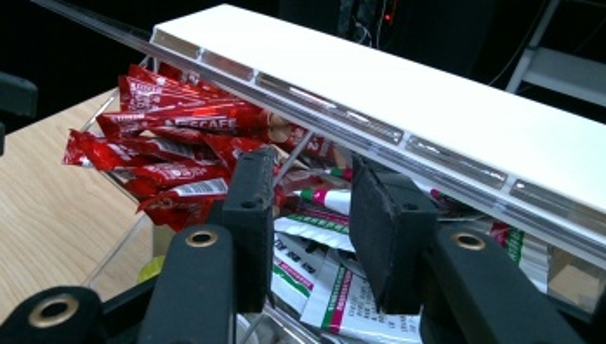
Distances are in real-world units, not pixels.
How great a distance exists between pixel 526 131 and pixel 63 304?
18.0cm

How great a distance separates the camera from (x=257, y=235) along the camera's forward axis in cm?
7.4

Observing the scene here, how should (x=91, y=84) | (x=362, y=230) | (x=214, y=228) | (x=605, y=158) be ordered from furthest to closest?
(x=91, y=84), (x=605, y=158), (x=362, y=230), (x=214, y=228)

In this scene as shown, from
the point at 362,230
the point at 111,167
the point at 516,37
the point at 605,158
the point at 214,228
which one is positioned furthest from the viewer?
the point at 516,37

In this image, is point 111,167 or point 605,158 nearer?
point 605,158

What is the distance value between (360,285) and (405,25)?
1.775 meters

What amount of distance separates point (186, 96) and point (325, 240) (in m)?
0.122

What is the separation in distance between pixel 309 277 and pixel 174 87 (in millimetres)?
139

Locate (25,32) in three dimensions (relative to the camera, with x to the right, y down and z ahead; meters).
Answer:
(-0.668, -0.337, 0.862)

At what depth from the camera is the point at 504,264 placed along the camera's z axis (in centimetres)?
6.5

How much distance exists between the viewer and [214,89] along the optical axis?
0.237 m

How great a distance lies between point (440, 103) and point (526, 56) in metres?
1.630

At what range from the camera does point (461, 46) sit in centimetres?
150.9

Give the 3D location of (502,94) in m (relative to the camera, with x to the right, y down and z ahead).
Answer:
(0.099, -0.039, 0.192)

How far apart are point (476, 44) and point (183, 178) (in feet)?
5.013

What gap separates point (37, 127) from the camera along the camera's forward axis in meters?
0.556

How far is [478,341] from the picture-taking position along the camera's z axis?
54 mm

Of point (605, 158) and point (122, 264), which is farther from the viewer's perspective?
point (122, 264)

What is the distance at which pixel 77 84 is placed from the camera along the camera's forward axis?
1.008 meters

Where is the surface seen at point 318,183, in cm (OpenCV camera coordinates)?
(0.8, 0.6, 19.7)

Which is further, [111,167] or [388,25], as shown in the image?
[388,25]

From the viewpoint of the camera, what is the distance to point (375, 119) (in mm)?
169

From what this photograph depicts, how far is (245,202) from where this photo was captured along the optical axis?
0.249 ft
